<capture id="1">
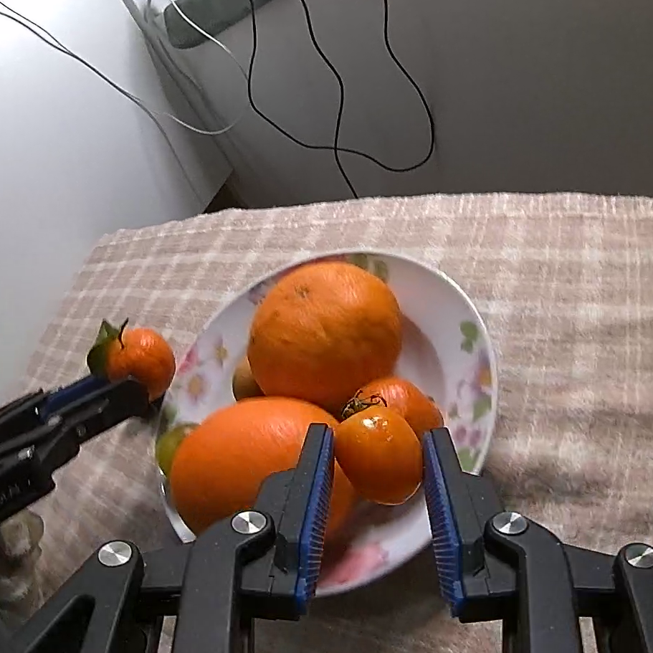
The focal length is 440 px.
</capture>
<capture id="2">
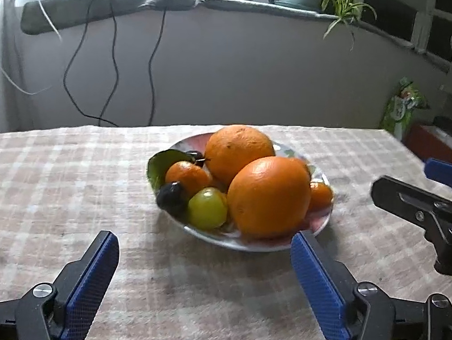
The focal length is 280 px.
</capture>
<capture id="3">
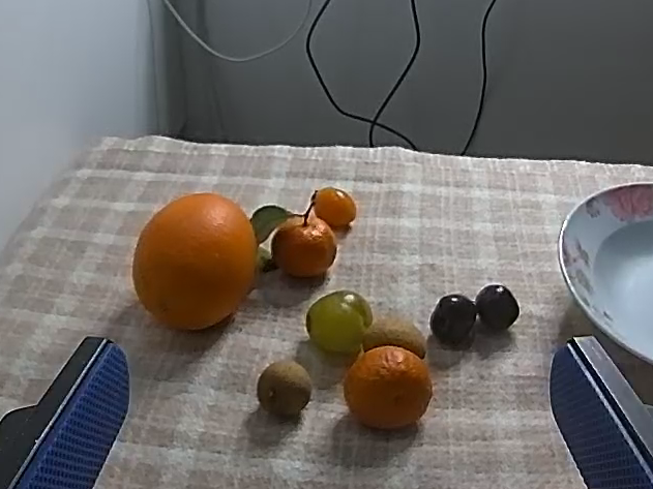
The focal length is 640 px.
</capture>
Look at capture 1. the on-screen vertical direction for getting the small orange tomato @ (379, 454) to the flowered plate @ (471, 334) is up
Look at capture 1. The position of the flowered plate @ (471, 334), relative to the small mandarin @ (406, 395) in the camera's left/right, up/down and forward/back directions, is 30 mm to the right, 23 mm up and 25 mm forward.
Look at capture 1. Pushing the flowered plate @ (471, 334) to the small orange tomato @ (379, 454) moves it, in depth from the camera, closer
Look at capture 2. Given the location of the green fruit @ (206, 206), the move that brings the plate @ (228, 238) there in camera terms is 18 mm to the left, 26 mm up and 1 mm back.
